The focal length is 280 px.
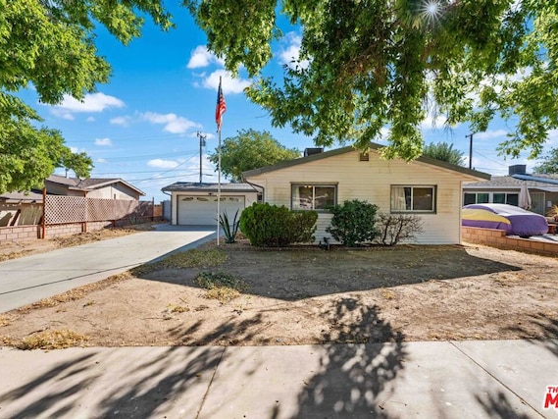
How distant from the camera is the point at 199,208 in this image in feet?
66.7

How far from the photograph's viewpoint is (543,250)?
8758mm

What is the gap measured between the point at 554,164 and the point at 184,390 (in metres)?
50.5

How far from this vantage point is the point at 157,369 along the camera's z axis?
8.61ft

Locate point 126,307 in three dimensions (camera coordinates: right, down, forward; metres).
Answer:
(-2.25, 1.45, 4.18)

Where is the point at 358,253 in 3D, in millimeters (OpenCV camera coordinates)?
(2487, 1382, 8897)

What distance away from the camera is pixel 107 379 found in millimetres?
2467

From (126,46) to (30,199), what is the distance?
33.0 ft

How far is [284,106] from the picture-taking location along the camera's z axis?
19.7 ft

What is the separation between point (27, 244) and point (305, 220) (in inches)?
415

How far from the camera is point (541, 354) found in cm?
293

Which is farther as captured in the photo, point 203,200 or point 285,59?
point 203,200

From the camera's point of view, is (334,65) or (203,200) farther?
(203,200)

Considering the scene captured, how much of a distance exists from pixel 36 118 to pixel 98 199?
6635 mm

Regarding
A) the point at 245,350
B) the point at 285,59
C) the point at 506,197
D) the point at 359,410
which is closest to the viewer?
the point at 359,410

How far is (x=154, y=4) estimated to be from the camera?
479cm

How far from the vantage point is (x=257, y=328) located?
11.6 feet

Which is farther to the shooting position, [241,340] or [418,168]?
[418,168]

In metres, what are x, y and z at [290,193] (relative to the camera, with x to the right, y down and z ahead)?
(0.43, -0.57, 10.34)

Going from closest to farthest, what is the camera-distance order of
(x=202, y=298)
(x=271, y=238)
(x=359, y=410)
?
1. (x=359, y=410)
2. (x=202, y=298)
3. (x=271, y=238)

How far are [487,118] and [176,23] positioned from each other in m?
9.92

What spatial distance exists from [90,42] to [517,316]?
10.7 m

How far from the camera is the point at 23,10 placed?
3636 millimetres
